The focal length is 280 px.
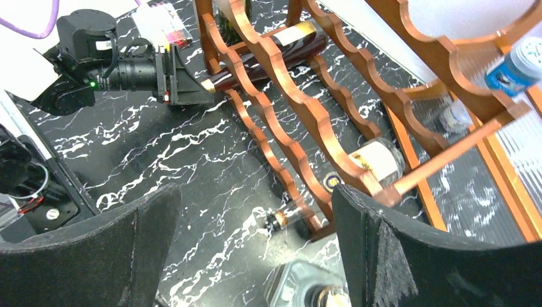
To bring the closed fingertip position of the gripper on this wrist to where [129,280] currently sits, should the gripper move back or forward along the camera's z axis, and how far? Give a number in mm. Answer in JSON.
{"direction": "back", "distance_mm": 54}

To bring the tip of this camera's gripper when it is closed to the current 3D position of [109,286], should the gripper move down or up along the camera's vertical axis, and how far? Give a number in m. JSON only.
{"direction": "down", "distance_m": 0.022}

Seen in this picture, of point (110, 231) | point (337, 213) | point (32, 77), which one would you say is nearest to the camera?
point (110, 231)

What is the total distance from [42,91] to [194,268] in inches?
13.37

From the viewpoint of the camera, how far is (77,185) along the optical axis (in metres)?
0.495

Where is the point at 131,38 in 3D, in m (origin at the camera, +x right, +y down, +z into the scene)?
(-0.321, -0.271, 0.632)

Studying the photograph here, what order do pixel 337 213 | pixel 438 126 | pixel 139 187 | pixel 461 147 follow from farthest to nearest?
pixel 438 126 → pixel 139 187 → pixel 461 147 → pixel 337 213

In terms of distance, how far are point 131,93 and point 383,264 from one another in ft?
2.020

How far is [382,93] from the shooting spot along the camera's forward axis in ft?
1.564

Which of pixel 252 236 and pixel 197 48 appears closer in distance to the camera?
pixel 252 236

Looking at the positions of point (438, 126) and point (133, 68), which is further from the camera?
point (438, 126)

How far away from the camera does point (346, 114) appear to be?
1.981 ft

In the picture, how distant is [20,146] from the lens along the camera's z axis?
400 millimetres

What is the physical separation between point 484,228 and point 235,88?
1.849 ft

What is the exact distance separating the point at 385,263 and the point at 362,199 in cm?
3.4

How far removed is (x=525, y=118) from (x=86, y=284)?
634mm

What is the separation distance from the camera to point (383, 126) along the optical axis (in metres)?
0.600

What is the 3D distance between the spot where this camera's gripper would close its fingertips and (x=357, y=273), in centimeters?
6.5

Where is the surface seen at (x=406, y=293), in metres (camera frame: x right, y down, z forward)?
(0.035, 0.036, 0.071)

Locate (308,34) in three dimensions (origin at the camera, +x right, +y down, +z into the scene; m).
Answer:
(0.075, -0.248, 0.563)

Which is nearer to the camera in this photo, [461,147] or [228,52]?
[461,147]

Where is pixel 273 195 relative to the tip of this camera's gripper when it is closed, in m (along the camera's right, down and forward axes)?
(0.011, 0.055, 0.371)

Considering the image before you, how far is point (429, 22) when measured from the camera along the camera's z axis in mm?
596

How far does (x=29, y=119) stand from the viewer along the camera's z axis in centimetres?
53.9

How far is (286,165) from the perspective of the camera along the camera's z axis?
0.546 m

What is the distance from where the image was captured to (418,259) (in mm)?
65

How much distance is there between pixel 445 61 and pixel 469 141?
11.7cm
